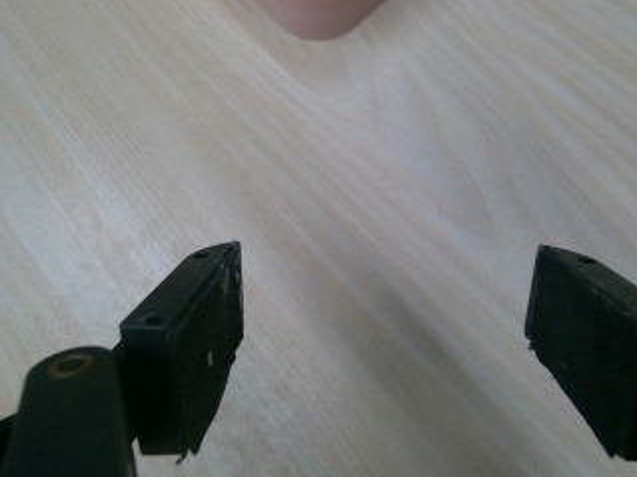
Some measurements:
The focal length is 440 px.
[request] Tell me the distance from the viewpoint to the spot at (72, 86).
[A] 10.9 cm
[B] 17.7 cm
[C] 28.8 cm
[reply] [B] 17.7 cm
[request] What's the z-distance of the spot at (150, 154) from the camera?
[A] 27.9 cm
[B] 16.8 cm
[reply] [B] 16.8 cm
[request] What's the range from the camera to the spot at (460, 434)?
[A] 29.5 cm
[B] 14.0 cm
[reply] [B] 14.0 cm
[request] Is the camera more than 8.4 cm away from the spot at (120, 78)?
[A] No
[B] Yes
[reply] [B] Yes
